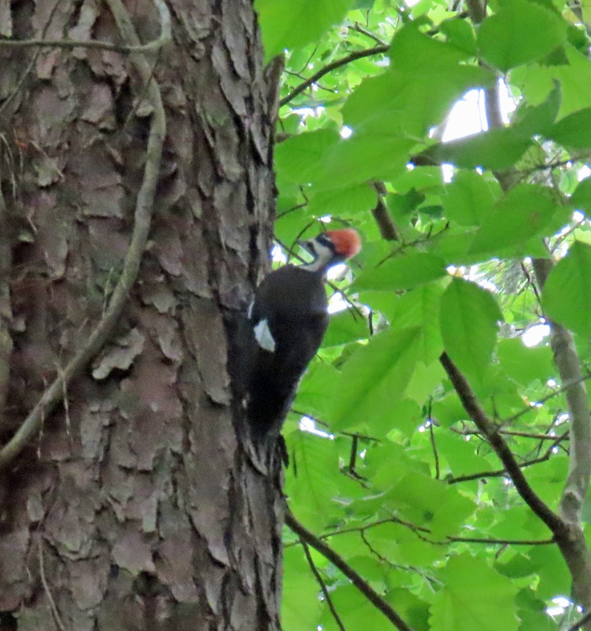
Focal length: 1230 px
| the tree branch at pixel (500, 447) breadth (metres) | 0.02 |
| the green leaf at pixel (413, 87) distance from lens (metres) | 1.45 |
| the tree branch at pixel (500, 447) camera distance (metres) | 1.95 |
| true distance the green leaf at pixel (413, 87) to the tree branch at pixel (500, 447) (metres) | 0.71 |
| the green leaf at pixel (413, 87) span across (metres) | 0.10 |
